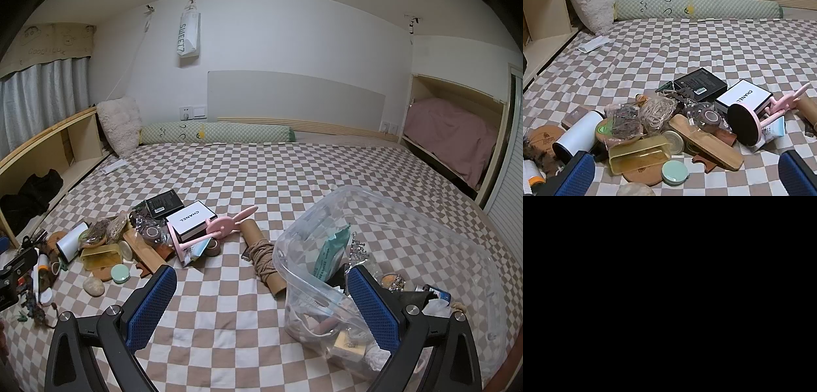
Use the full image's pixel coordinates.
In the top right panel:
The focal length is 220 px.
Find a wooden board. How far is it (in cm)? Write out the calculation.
Location: (704, 143)
Endpoints: (670, 119), (741, 165)
Size in pixels = √((741 - 670)² + (165 - 119)²) = 85 px
True size ≈ 17.1 cm
Depth = focal length × true size / size in pixels = 220 × 17.1 / 85 = 44.3 cm
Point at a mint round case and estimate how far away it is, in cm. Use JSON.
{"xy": [674, 172], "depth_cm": 39.0}
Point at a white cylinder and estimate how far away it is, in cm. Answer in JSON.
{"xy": [577, 135], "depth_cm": 39.2}
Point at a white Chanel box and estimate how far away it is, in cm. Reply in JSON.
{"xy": [744, 96], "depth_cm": 50.5}
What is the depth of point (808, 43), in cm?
83.6
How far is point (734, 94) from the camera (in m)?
0.51
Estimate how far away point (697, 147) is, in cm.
45.7
